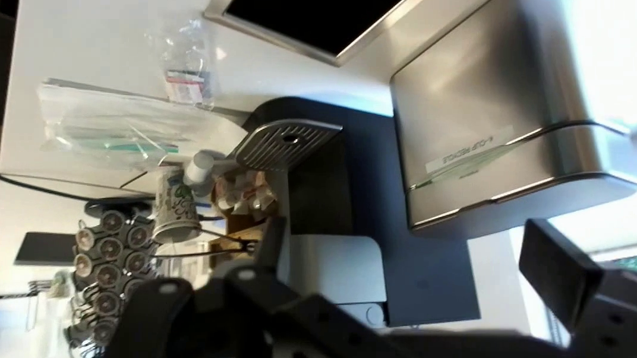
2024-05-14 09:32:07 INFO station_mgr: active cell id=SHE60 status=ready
Depth reading at the coffee machine at (342, 262)? Give it in cm. Round it. Use a full sentence.
Answer:
The camera sees the coffee machine at (342, 262) at a depth of 57 cm.
Say how far the coffee machine at (342, 262) is from the spot at pixel (573, 152). Give it in cm. Round it. Use a full sentence.
Answer:
Taking depth into account, the coffee machine at (342, 262) and the spot at pixel (573, 152) are 30 cm apart.
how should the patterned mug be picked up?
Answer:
gently, by the sides or handle
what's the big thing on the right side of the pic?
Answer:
a shiny stainless steel bin
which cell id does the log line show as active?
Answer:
The active cell id is SHE60.
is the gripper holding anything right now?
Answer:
No, it doesn't appear to be holding anything.
